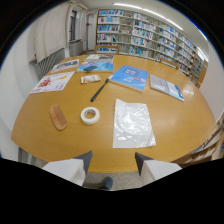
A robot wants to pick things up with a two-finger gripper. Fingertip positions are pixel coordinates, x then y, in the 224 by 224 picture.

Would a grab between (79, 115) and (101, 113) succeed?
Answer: Yes

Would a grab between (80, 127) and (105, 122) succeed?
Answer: No

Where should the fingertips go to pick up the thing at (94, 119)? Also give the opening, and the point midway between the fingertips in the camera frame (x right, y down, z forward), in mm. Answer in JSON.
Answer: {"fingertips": [[78, 118], [102, 113]], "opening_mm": 87, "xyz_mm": [-77, 13, 308]}

